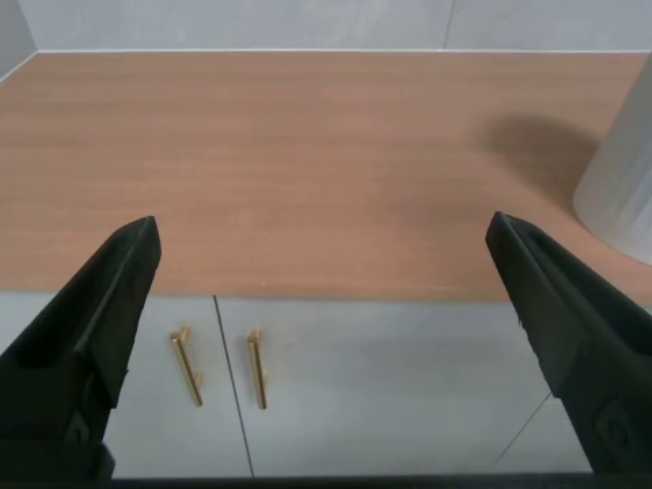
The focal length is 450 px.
**Question:** how far apart pixel (379, 230) and pixel (511, 391)
Report lengths in millimeters.
**Answer:** Around 317 mm

**Question:** depth of pixel (379, 230)
Report lengths in millimeters.
**Answer:** Around 471 mm

**Question:** Could you figure out which of pixel (83, 218) and pixel (511, 391) is farther away?
**Answer:** Pixel (511, 391)

**Question:** In this picture, how far from the camera is pixel (478, 165), in millimeters?
**Answer:** Around 581 mm

**Question:** For this image, determine the depth of pixel (370, 444). Report lengths in millimeters.
**Answer:** Around 753 mm

